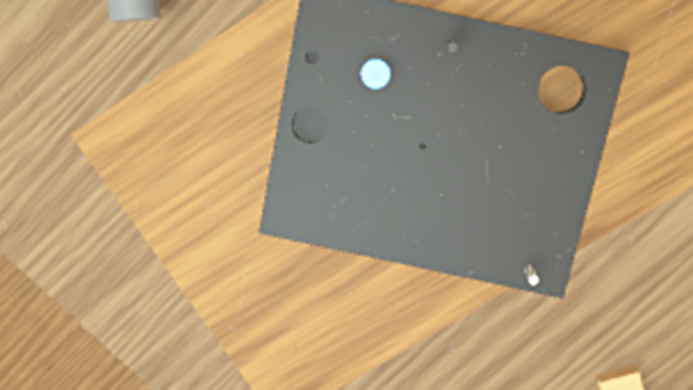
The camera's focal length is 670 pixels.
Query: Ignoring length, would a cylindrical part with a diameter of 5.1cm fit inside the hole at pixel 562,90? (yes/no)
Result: no
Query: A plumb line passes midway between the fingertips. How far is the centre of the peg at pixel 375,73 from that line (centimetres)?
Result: about 7.3cm
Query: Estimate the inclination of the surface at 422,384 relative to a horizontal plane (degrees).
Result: about 0°
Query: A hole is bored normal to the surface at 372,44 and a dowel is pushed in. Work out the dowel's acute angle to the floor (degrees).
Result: about 90°
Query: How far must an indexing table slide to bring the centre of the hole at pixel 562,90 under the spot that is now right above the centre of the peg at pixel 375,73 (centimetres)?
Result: about 12.2cm
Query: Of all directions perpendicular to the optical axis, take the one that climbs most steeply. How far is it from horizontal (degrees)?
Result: about 15°
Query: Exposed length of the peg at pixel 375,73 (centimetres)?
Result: about 0.8cm
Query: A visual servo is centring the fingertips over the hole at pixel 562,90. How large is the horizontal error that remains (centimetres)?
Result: about 9.7cm
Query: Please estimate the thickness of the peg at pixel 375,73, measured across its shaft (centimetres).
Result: about 1.8cm
